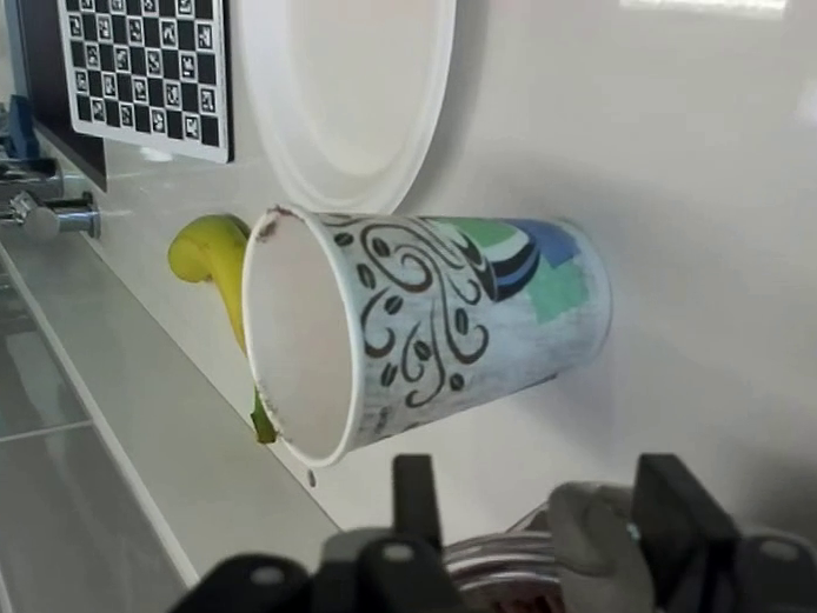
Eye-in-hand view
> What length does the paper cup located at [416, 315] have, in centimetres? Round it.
13 centimetres
